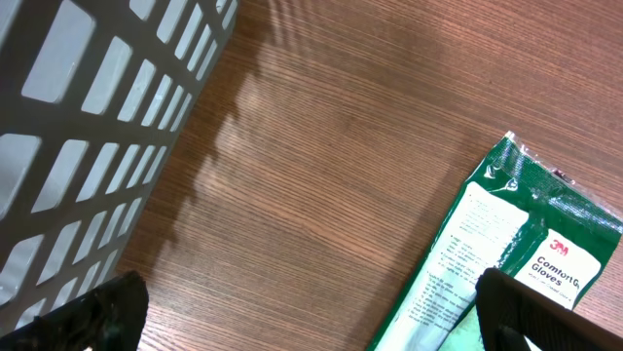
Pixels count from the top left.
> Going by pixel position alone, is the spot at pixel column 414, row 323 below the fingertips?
Yes
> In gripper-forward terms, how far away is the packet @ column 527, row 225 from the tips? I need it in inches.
5.2
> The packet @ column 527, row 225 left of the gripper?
No
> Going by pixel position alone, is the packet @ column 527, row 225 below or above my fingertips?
Above
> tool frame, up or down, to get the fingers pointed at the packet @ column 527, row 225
down
